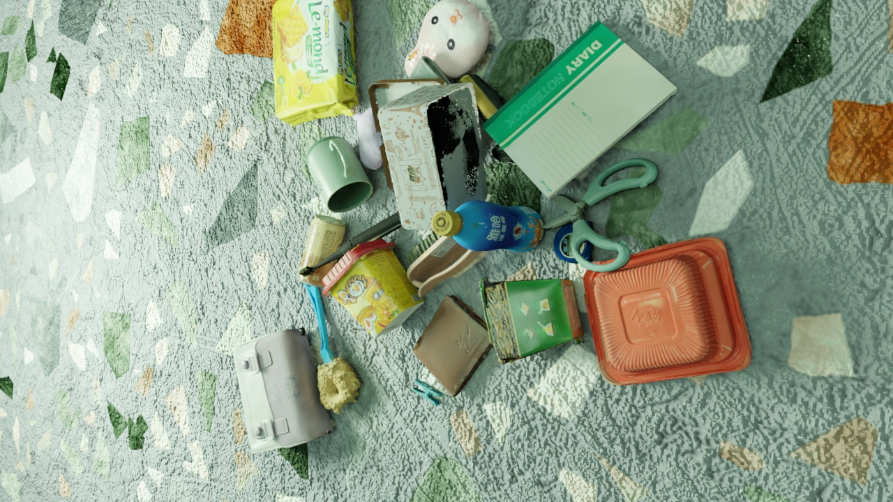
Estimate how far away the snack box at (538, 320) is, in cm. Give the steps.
Edge pixels: (485, 321), (581, 321)
True span across the view ≈ 12.7 cm
Span in pixels = 581 − 485 = 96 px
Focal length ≈ 640 px
Distance from the camera = focal length × true span / span in pixels = 640 × 12.7 / 96 = 84.7 cm
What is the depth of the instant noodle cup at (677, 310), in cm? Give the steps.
Edge pixels: (591, 332), (739, 299)
True span across the view ≈ 18.4 cm
Span in pixels = √((739 − 591)² + (332 − 299)²) = 152 px
Distance from the camera = focal length × true span / span in pixels = 640 × 18.4 / 152 = 77.5 cm
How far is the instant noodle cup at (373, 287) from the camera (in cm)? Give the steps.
Edge pixels: (344, 255), (406, 319)
True span across the view ≈ 14.0 cm
Span in pixels = √((406 − 344)² + (319 − 255)²) = 89 px
Distance from the camera = focal length × true span / span in pixels = 640 × 14.0 / 89 = 100.7 cm
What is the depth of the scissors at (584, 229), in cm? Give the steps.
Edge pixels: (631, 158), (594, 271)
True span across the view ≈ 15.2 cm
Span in pixels = √((631 − 594)² + (271 − 158)²) = 119 px
Distance from the camera = focal length × true span / span in pixels = 640 × 15.2 / 119 = 81.7 cm
